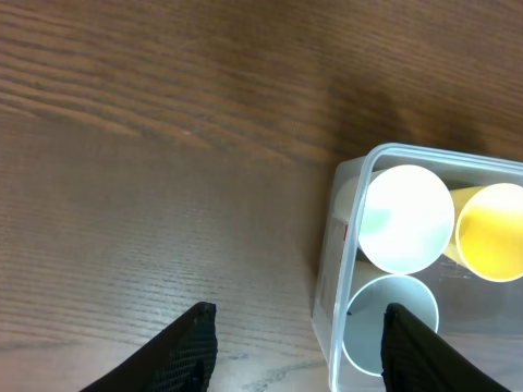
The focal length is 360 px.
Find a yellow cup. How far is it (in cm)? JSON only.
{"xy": [498, 244], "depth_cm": 29.5}
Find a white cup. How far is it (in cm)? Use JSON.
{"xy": [408, 219], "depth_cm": 26.2}
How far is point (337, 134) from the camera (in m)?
0.33
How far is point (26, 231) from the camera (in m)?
0.28
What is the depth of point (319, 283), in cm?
32.7
